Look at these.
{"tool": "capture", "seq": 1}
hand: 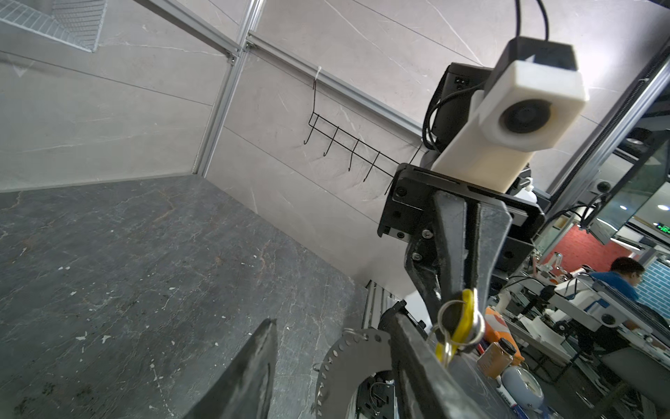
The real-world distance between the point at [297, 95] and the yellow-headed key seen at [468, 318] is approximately 0.78 m.
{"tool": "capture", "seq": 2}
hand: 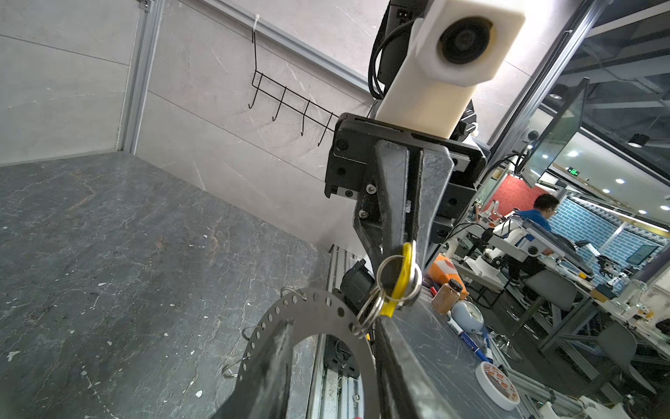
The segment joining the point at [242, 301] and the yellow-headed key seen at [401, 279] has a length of 0.45 m.
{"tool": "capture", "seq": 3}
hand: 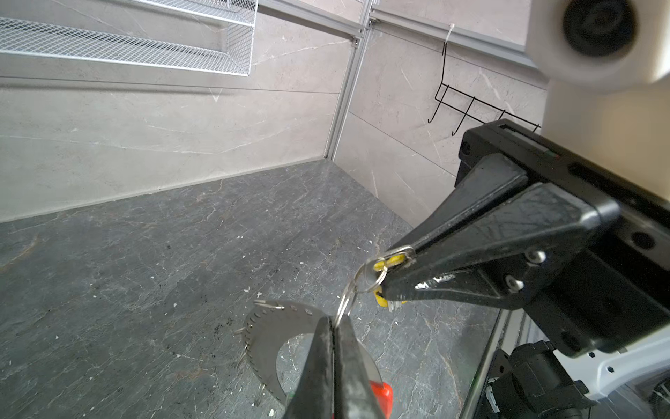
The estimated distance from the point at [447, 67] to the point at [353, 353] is 0.73 m.
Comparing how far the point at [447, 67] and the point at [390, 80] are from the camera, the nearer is the point at [447, 67].
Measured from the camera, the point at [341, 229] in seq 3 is 0.64 m away.
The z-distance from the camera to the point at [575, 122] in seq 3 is 0.10 m.
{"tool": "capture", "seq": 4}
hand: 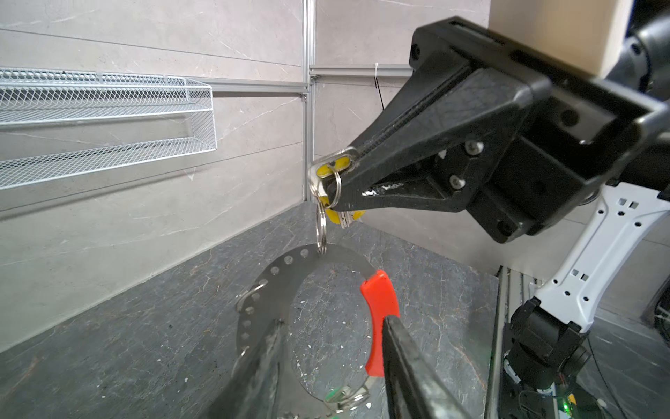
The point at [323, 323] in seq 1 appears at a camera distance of 0.54 m.
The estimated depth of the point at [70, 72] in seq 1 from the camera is 0.45 m.
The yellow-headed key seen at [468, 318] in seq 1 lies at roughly 0.11 m from the camera.
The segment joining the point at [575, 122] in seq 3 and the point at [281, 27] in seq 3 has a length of 0.66 m.
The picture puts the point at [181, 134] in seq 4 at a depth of 0.58 m.
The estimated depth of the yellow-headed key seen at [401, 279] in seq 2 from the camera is 0.10 m.
